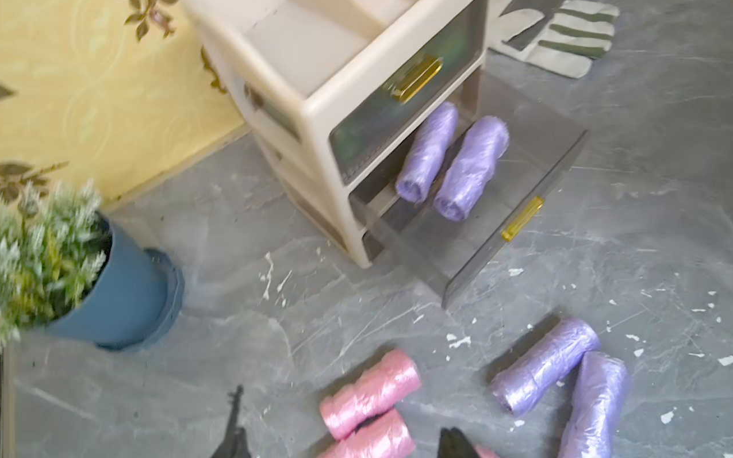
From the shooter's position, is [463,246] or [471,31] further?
[463,246]

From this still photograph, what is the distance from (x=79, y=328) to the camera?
38.1cm

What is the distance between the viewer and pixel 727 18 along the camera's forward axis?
560mm

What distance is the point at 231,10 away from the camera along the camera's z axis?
1.086ft

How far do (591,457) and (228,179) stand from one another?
1.725 ft

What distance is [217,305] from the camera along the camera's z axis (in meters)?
0.480

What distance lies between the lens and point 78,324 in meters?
0.373

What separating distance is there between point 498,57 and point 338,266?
0.380 meters

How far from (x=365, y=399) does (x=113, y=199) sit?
51.7 cm

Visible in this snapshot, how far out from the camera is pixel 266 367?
43.3 cm

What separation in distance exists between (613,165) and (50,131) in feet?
2.373

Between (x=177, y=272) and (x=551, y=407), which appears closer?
(x=551, y=407)

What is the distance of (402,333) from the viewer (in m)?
0.429

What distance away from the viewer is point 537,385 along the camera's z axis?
359 millimetres

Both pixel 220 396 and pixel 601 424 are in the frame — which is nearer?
pixel 601 424

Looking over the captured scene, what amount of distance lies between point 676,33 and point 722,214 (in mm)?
273

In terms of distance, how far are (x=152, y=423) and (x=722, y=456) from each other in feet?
1.794

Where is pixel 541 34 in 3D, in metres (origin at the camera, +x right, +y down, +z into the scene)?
(0.255, -0.268, 0.593)

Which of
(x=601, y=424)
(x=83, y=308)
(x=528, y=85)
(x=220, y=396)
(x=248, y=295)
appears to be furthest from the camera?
(x=528, y=85)

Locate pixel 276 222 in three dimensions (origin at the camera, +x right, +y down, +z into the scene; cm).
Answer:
(-12.5, -0.9, 52.5)

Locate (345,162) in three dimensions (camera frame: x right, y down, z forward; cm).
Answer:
(-1.8, -5.1, 31.4)

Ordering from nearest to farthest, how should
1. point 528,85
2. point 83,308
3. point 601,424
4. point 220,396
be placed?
point 601,424, point 83,308, point 220,396, point 528,85

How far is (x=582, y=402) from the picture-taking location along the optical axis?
0.353m
